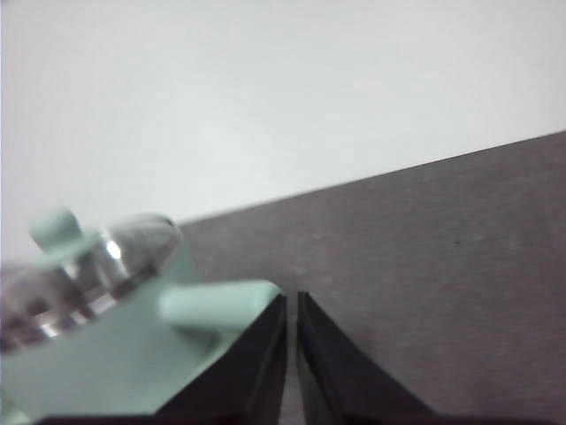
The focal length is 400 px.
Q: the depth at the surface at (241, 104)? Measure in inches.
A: 28.5 inches or so.
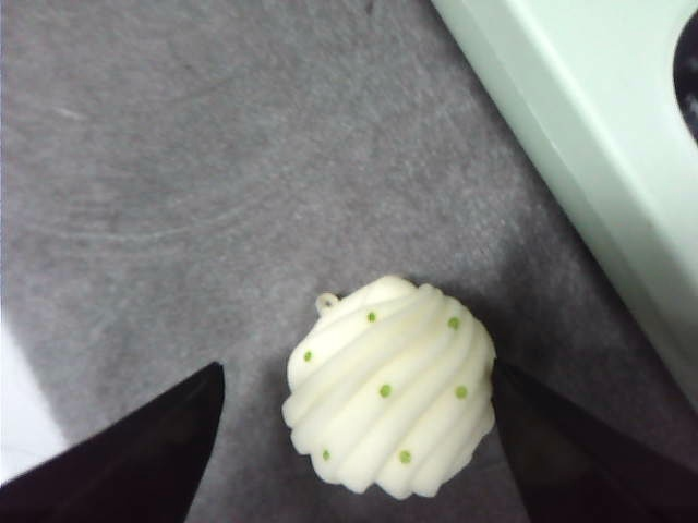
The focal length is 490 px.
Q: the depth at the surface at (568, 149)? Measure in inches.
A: 4.4 inches or so.
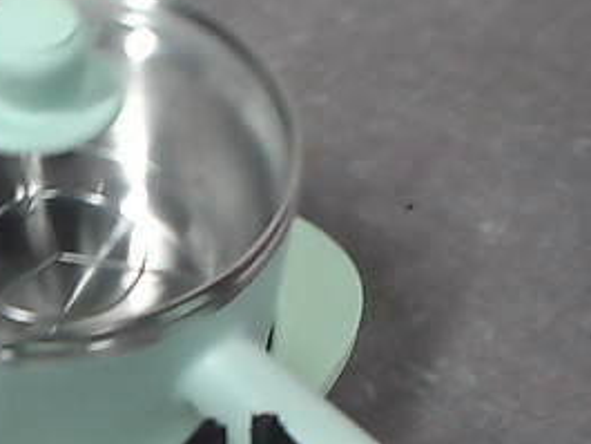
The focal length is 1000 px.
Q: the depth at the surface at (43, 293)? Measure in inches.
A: 13.2 inches or so.
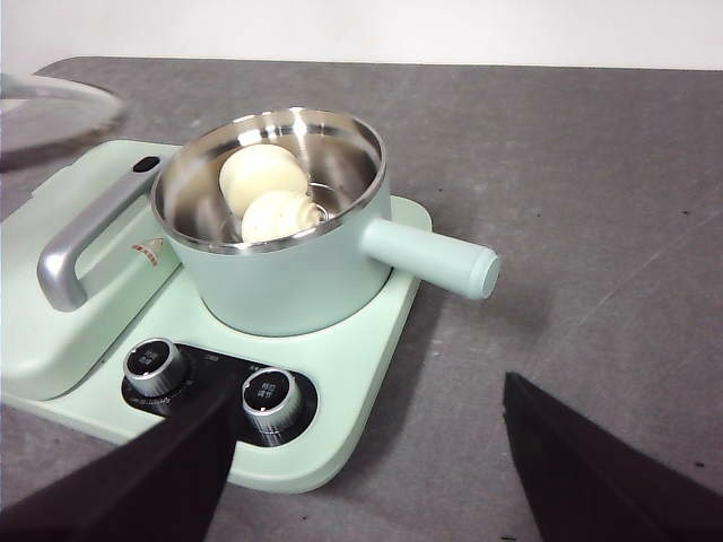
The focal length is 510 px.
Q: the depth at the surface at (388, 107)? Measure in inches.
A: 26.4 inches or so.
